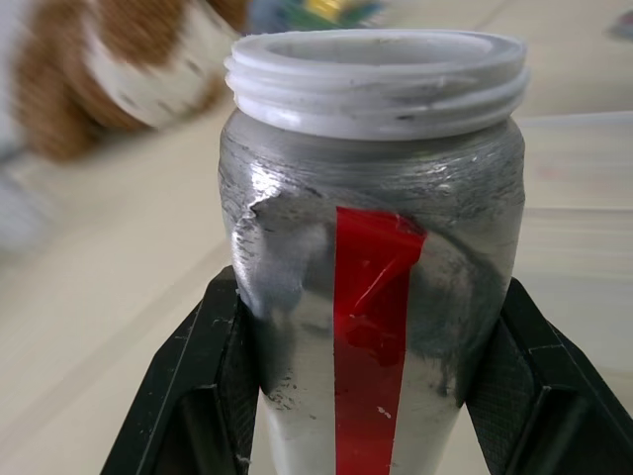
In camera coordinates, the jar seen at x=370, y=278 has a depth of 0.06 m.
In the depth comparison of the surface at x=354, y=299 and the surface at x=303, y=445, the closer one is the surface at x=354, y=299.
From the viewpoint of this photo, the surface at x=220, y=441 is 0.06 m away.
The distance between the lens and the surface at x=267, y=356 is 0.07 m.
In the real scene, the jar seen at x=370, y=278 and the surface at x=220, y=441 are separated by 0.04 m, point to point.
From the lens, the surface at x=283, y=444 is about 0.08 m away.
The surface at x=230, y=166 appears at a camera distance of 0.06 m.
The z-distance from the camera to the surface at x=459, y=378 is 0.07 m.
